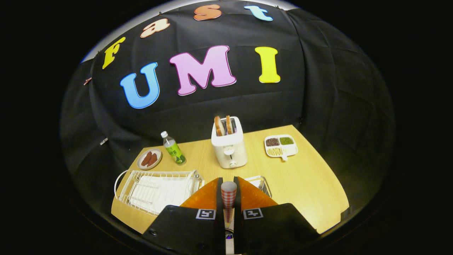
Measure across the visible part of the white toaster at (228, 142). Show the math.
Real span ≈ 11.3 cm
Endpoints: (213, 147), (243, 139)
Apparent span = √((243 − 213)² + (147 − 139)²) = 31 px
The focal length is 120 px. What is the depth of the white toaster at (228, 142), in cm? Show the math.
Distance from the camera = focal length × real span ÷ apparent span = 120 × 11.3 ÷ 31 = 43.7 cm
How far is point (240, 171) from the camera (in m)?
0.46
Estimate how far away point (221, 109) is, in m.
0.70
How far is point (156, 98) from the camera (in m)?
0.58
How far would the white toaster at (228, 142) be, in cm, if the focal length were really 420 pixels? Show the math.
Distance from the camera = focal length × real span ÷ apparent span = 420 × 11.3 ÷ 31 = 153.1 cm
